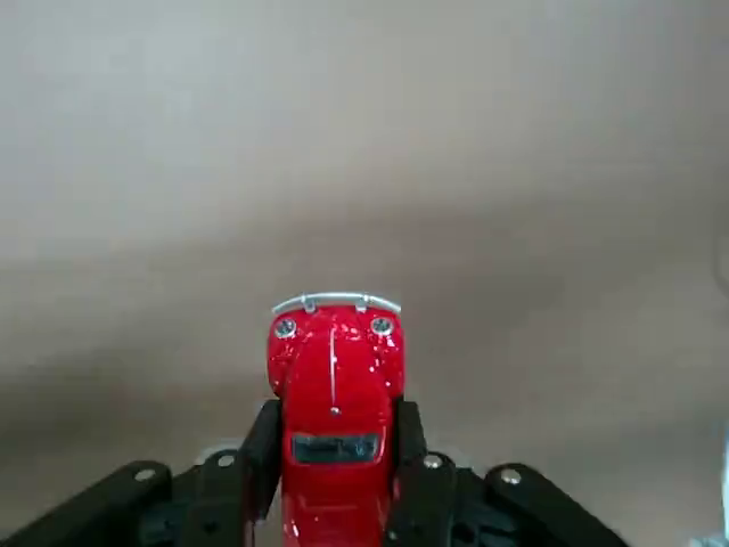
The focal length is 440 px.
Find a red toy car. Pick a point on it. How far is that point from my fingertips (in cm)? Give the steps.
Where the fingertips would meet: at (343, 423), depth ≈ 15.6 cm
Red toy car: at (335, 342), depth ≈ 13.8 cm
Ahead = object depth − fingertip depth = 13.8 − 15.6 = -1.8 cm
Right of the fingertips ≈ -0.1 cm
Down from the fingertips ≈ -3.1 cm
Distance = √(ahead² + right² + down²) = √((-1.8)² + (-0.1)² + (-3.1)²) = 3.6 cm
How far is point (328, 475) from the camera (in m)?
0.122
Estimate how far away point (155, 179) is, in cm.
31.0
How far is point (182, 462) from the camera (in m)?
0.385
